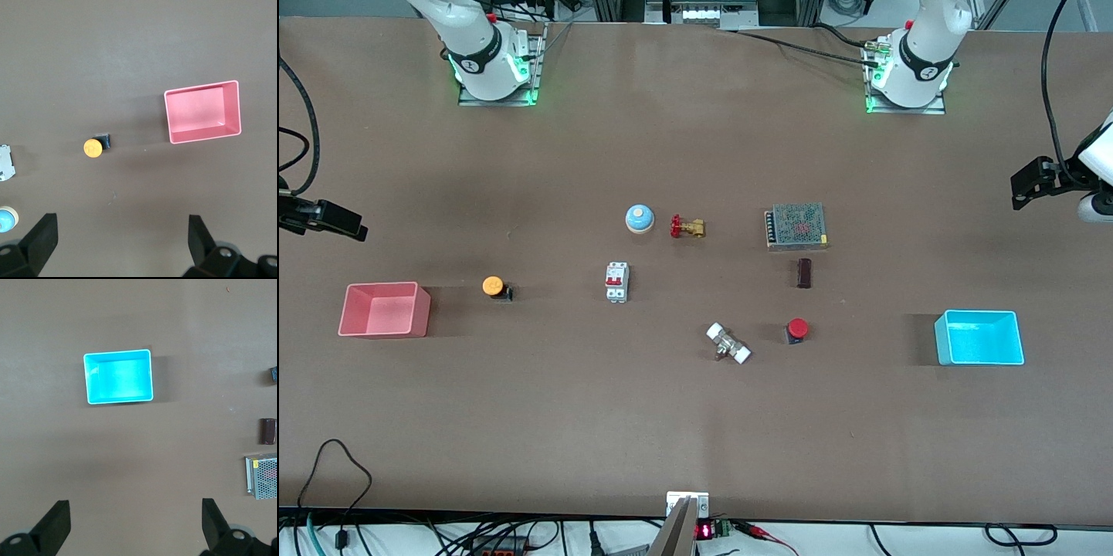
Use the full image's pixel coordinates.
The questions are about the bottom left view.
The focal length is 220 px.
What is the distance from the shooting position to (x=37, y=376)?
1.886 feet

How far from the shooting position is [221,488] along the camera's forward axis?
562 millimetres

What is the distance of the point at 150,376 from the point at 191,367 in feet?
0.366

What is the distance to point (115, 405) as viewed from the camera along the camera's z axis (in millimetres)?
564

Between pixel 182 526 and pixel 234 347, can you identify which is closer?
pixel 234 347

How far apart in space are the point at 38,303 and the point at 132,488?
512 millimetres

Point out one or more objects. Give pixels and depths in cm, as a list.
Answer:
- cyan-blue box [119, 399]: 53.0 cm

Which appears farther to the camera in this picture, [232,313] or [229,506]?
[229,506]

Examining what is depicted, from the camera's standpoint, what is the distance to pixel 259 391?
52.4 cm

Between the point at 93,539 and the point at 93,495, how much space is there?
131 mm

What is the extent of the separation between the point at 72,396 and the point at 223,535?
1.708 feet

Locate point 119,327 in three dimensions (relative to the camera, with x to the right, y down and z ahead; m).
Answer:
(-0.044, -0.215, 0.539)

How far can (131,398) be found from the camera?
54.1cm

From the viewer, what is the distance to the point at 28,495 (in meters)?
0.619

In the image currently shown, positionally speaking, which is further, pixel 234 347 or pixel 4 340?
pixel 4 340

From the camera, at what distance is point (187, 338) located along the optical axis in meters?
0.526

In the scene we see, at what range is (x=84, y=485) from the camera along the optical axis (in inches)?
23.57

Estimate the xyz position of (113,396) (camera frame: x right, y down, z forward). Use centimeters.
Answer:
(-6.0, -5.4, 56.3)
